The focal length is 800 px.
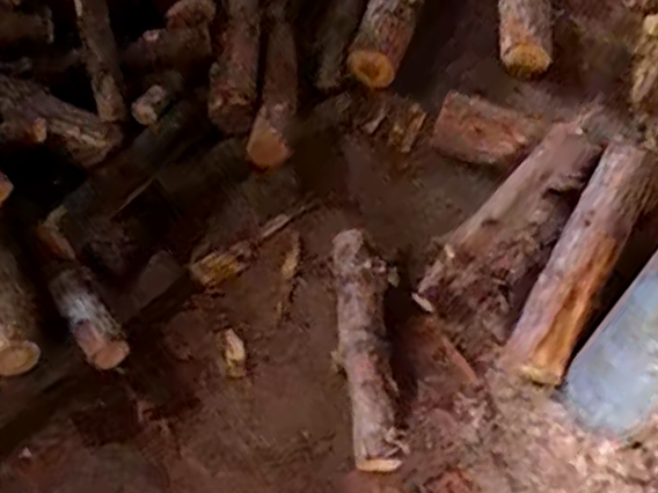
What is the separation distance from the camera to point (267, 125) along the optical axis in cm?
178.9

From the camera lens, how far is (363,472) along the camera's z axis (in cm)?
141.7

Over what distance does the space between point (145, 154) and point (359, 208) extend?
19.12 inches

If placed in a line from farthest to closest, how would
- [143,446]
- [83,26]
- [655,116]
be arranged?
[655,116] > [83,26] > [143,446]

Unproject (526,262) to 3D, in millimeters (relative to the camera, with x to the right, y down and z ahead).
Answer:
(425, 34, 1707)

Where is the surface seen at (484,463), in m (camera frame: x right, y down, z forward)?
(0.283, 0.395, 1.443)

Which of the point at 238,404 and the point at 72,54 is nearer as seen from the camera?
the point at 238,404

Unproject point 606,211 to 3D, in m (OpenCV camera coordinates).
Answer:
(0.548, -0.070, 1.564)

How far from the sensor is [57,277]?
157.7 centimetres

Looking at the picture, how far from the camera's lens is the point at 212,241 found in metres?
1.74

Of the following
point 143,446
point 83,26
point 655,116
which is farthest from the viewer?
point 655,116

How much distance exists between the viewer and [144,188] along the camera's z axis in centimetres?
173.5

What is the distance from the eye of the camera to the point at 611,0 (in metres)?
2.30

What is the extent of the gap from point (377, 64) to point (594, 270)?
30.07 inches

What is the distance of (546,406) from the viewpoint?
151.0 centimetres

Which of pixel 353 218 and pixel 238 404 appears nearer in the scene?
pixel 238 404

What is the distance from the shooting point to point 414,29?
80.74 inches

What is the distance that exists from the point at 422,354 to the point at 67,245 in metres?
0.73

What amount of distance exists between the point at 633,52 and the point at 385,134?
82.0cm

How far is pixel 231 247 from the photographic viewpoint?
5.675 ft

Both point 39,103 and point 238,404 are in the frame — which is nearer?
point 238,404

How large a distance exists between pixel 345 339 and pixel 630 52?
1257mm

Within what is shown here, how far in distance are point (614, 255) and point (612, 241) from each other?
0.091 ft
